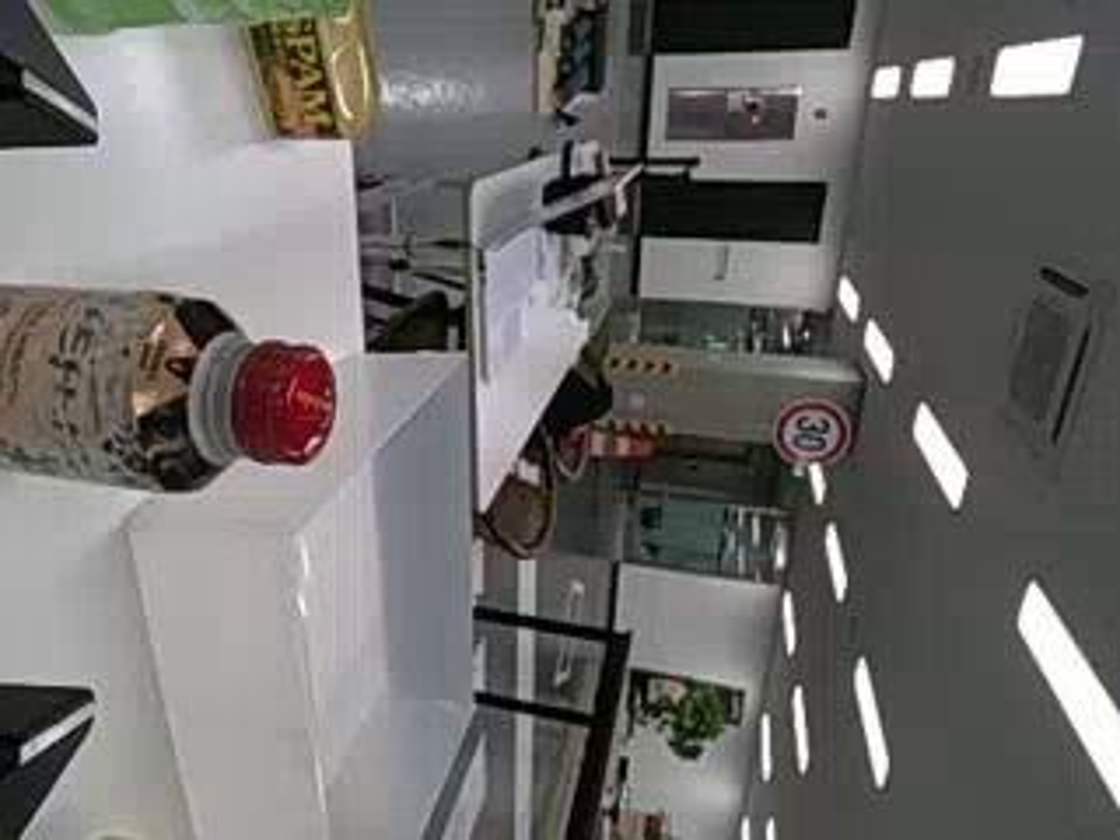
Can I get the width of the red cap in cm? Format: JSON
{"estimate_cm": 3}
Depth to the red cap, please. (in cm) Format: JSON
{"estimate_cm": 22}
